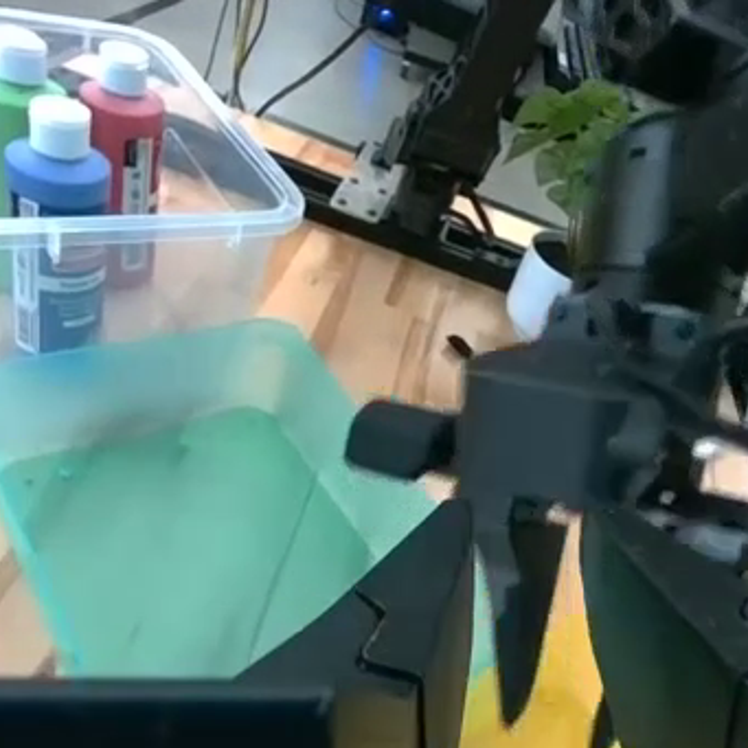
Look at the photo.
Operator: To set a sponge in the same half of the image as the green bottle seen at [9, 84], should the robot put it in the right or left half?
Robot: Left
Operator: Taking error as where the robot ended minus where it should be, in image x increasing rightward: if it should be at the green bottle seen at [9, 84] but ended at the pink-red bottle seen at [126, 106], is the error negative or positive?
Robot: Positive
Operator: Does the pink-red bottle seen at [126, 106] come before or after the image centre in a right-to-left scan?
Robot: After
